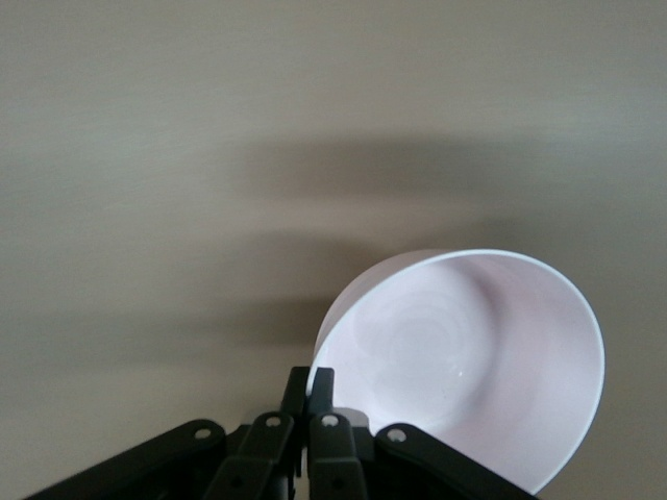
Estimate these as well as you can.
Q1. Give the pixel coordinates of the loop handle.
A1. No loop handle in view, so I can't say.

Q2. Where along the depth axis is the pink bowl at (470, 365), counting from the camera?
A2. About 19.0 centimeters

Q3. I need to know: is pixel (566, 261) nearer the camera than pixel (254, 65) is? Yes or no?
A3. No

